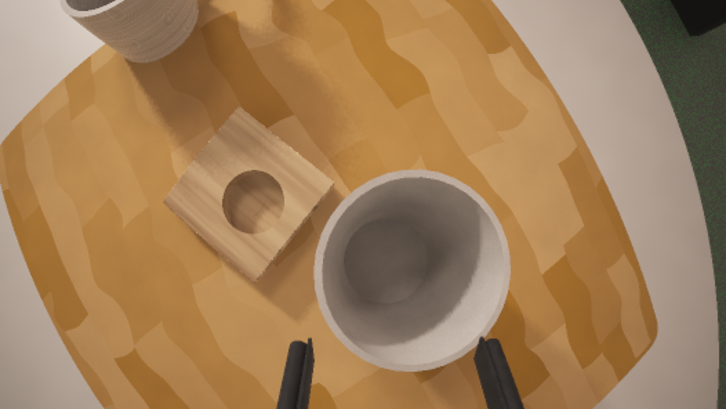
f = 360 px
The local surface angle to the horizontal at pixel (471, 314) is 81°.
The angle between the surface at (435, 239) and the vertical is 9°.
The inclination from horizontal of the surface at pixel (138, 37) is 86°.
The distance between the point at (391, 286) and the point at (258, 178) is 0.10 m.
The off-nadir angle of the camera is 8°.
